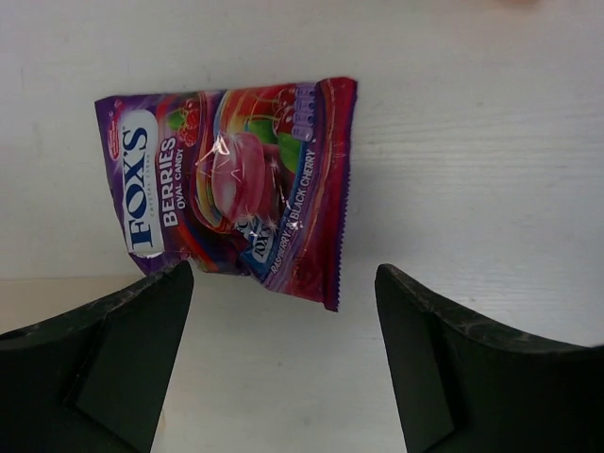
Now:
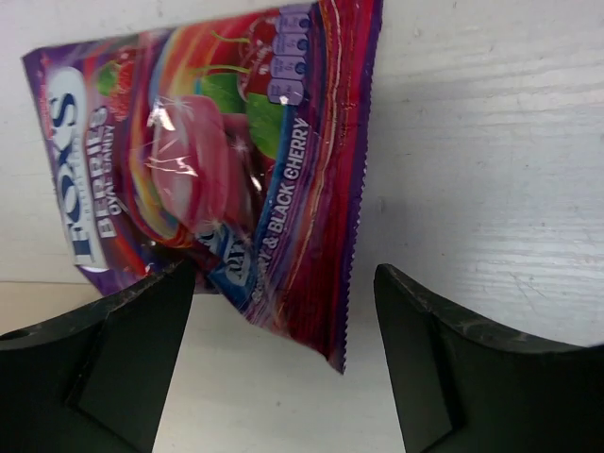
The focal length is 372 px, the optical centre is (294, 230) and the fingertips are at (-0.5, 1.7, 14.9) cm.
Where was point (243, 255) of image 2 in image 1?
[267, 238]
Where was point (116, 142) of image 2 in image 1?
[185, 159]
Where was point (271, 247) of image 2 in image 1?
[291, 228]
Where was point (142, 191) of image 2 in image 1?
[201, 193]
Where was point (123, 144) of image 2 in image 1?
[192, 161]
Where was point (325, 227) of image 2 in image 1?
[324, 218]
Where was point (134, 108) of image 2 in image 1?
[201, 138]
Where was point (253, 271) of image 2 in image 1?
[274, 249]
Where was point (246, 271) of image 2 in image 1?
[268, 250]
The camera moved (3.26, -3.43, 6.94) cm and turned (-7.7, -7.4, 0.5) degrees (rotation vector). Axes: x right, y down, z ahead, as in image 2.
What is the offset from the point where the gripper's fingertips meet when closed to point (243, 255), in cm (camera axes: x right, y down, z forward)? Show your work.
Same point in image 1: (267, 238)
Lens distortion: small
With the camera's turn undone = (267, 238) rotated by (7.7, 7.4, -0.5) degrees = (315, 188)
Parallax in x = 315 - 243 = 72 px
Pixels from centre = 315 - 294 = 21 px
Depth = (focal length × move right - pixels from centre × move ahead) / parallax = (372 × 3.26 - 21 × 6.94) / 72 = (1212.72 - 145.74) / 72 = 1066.98 / 72 = 14.8 cm
Right of the camera = (x - centre x) × depth / focal length = (243 - 294) × 14.8 / 372 = -2.0 cm
Down from the camera = (y - centre y) × depth / focal length = (255 - 230) × 14.8 / 372 = 1.0 cm
From the fingertips = (right, down, depth) - fingertips = (-2.0, 1.0, 14.8) - (-0.5, 1.7, 14.9) = (-1.5, -0.7, -0.1) cm
Would the fingertips close on that exact spot? yes
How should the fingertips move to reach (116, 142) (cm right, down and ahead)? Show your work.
Same point in image 1: (185, 159)
Lens distortion: small
With the camera's turn undone = (185, 159) rotated by (7.7, 7.4, -0.5) degrees = (232, 109)
Parallax in x = 232 - 116 = 116 px
Pixels from centre = 232 - 294 = -62 px
Depth = (focal length × move right - pixels from centre × move ahead) / parallax = (372 × 3.26 - (-62) × 6.94) / 116 = (1212.72 - (-430.28)) / 116 = 1643 / 116 = 14.2 cm
Right of the camera = (x - centre x) × depth / focal length = (116 - 294) × 14.2 / 372 = -6.8 cm
Down from the camera = (y - centre y) × depth / focal length = (142 - 230) × 14.2 / 372 = -3.4 cm
From the fingertips = (right, down, depth) - fingertips = (-6.8, -3.4, 14.2) - (-0.5, 1.7, 14.9) = (-6.3, -5.1, -0.7) cm
Would the fingertips close on that exact spot? no
